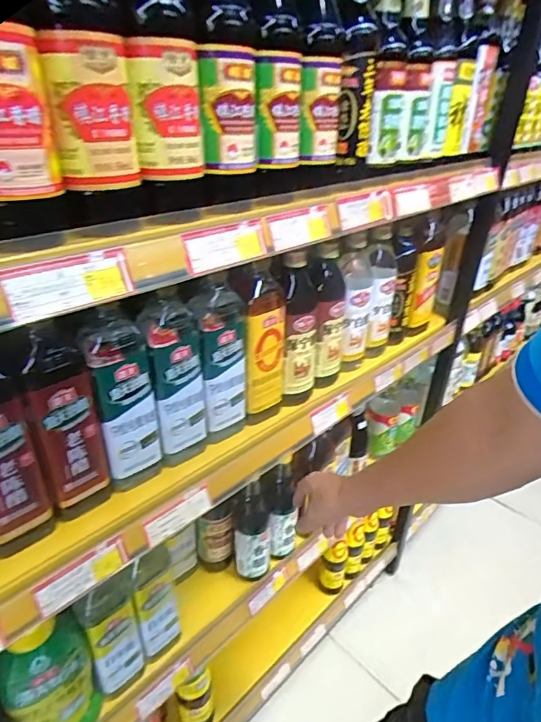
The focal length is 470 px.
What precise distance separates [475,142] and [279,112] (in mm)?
492

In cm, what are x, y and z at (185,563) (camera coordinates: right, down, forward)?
(-14.2, 33.8, 77.6)

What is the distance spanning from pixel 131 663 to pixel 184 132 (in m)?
0.659

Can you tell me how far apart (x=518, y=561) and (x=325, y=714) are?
0.709 metres

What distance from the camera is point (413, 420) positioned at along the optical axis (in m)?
1.096

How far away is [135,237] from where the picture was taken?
0.384m

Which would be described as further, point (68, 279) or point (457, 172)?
point (457, 172)

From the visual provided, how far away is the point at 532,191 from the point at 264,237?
1023 millimetres

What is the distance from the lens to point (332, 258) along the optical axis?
0.661 m

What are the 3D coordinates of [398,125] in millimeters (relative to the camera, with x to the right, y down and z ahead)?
(167, -306, 607)

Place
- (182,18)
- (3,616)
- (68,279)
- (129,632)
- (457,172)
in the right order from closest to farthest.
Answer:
(68,279), (182,18), (3,616), (129,632), (457,172)

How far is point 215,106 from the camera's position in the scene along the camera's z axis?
406mm

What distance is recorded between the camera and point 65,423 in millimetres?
448

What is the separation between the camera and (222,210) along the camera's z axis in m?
0.438

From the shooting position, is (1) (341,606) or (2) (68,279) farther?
(1) (341,606)

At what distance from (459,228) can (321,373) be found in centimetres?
48.9

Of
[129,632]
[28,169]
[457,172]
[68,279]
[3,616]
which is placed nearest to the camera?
[28,169]

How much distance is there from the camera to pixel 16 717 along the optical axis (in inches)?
20.69

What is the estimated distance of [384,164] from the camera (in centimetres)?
61.1

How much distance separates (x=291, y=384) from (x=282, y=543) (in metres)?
0.322

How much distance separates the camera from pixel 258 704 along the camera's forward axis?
3.328ft

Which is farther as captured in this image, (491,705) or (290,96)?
(290,96)

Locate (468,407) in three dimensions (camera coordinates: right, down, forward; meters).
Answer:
(0.169, 0.040, 0.397)
